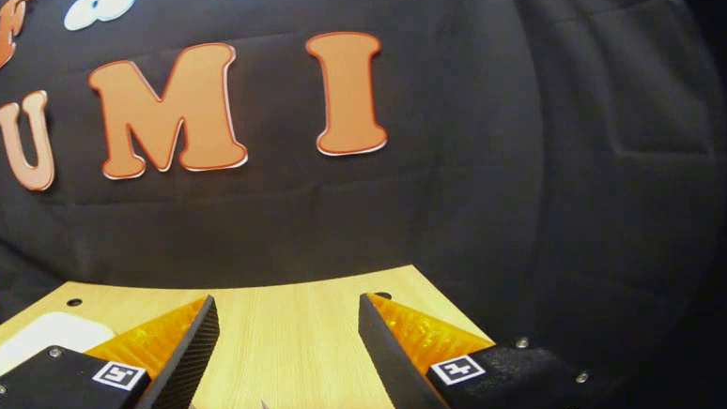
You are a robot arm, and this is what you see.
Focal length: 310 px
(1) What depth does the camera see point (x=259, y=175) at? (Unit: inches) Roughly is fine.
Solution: 26 in.
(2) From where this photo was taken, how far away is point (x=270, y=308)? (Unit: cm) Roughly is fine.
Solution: 67 cm.
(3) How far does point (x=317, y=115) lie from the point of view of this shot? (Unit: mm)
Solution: 648 mm.
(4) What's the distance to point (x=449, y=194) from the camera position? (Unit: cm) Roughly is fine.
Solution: 84 cm.
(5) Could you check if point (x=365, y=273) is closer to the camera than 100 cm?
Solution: Yes.
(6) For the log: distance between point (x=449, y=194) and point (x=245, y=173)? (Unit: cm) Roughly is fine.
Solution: 55 cm.
